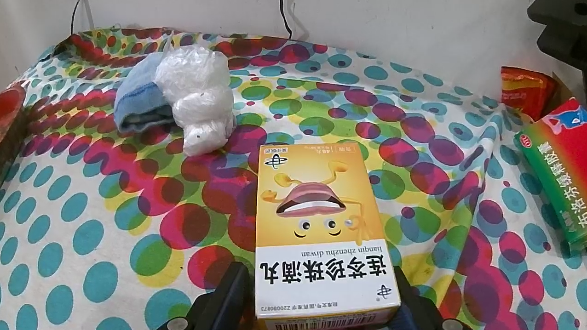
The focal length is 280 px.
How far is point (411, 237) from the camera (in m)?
0.145
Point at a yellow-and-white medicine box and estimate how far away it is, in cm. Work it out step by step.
Pixel: (317, 226)
Endpoints: (256, 241), (384, 232)
Size in pixels = √((384 - 256)² + (241 - 232)²) = 128 px
True size ≈ 5.0 cm
Distance = focal length · true size / size in pixels = 280 · 5.0 / 128 = 10.9 cm
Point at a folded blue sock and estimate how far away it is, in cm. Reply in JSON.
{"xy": [137, 102], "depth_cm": 16.1}
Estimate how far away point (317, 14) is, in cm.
25.8
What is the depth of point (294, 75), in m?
0.248
